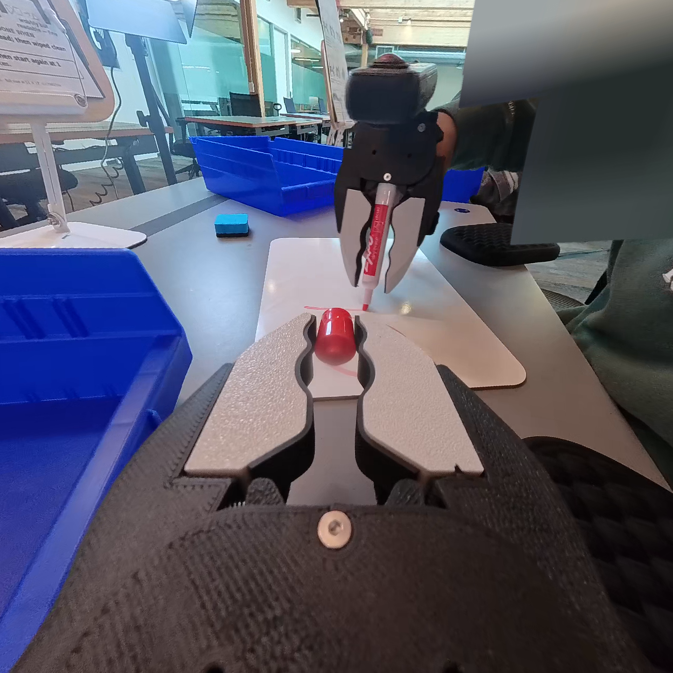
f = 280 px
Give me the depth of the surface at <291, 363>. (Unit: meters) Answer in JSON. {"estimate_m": 0.095}
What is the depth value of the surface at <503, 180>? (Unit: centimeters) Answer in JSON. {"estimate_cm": 72.9}
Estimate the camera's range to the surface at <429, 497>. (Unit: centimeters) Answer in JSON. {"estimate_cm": 6.4}
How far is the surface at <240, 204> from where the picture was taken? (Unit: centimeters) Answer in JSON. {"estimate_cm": 59.8}
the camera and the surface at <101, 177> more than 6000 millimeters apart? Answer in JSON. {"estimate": false}
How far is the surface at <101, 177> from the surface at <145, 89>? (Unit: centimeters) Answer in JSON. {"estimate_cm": 368.5}
